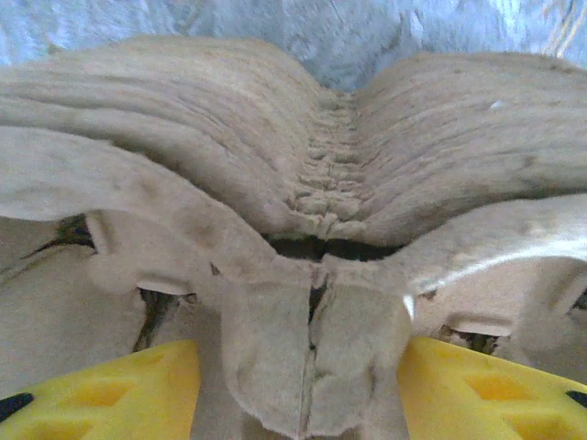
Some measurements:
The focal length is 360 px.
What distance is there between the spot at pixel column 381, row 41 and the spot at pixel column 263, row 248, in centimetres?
13.7 cm.
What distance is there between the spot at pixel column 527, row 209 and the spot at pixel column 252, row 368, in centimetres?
6.3 cm.
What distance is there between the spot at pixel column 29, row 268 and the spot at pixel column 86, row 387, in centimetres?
5.5 cm.
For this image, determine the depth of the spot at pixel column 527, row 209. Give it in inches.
2.4 in.
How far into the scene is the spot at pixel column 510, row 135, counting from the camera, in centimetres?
7.0 cm.
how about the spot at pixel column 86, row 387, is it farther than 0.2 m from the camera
No.
